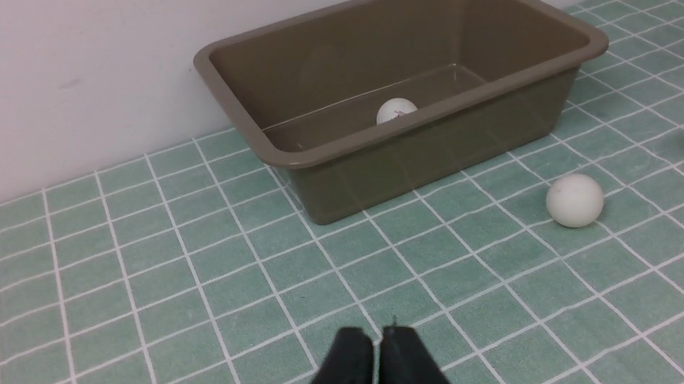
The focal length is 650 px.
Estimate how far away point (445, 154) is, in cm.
53.4
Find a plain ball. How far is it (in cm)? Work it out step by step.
Position in the image: (574, 194)
Opposite edges: (546, 200), (603, 200)
Apparent span = 603 − 546 = 57 px
Actual span ≈ 4.0 cm
Depth = focal length × actual span / apparent span = 650 × 4.0 / 57 = 45.6 cm
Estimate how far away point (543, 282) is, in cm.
46.0
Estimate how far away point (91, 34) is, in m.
0.57
